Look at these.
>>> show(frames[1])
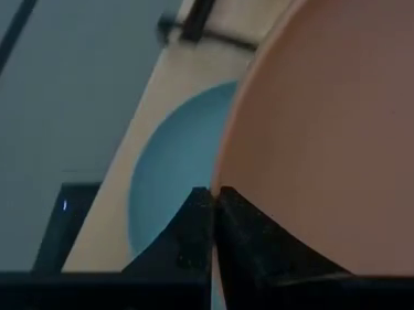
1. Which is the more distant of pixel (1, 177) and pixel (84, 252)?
pixel (1, 177)
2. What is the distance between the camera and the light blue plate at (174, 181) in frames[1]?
293 mm
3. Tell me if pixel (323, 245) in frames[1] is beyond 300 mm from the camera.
no
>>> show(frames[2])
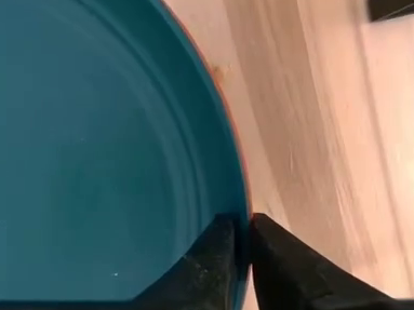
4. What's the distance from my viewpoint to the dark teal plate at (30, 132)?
131 mm
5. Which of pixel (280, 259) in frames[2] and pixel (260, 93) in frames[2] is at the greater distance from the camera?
pixel (260, 93) in frames[2]
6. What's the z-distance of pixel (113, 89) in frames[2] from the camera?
128 mm
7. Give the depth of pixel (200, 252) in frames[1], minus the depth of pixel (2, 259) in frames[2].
-71 mm
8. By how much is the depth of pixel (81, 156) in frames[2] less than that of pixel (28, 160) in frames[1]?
1073 mm
